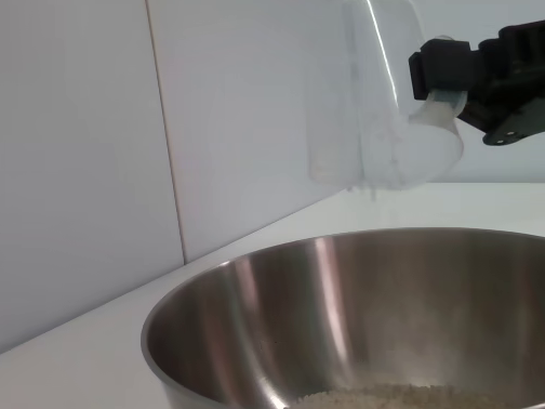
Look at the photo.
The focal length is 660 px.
distance from the bowl at (340, 302) to the rice at (393, 406): 0.07 metres
farthest of point (55, 126) and the rice at (393, 406): point (55, 126)
viewer distance to the bowl at (340, 302): 0.40 metres
3D dist point (55, 126) to point (136, 327): 0.19 metres
Euclidean distance point (337, 201) to point (187, 103): 0.28 metres
closest to lens, point (110, 346) or point (187, 103): point (110, 346)
